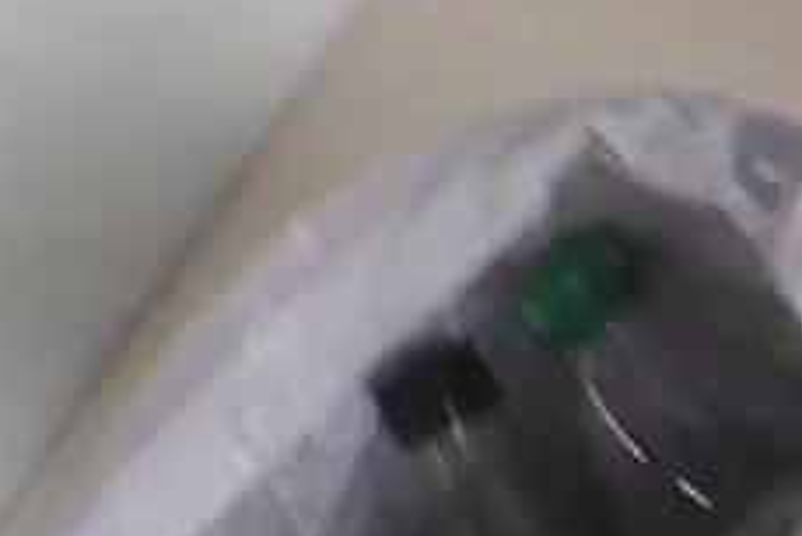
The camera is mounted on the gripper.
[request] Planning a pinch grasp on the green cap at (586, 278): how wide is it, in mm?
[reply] Close to 23 mm.
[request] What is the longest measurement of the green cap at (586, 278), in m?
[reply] around 0.034 m
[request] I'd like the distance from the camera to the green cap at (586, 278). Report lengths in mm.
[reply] 423 mm.
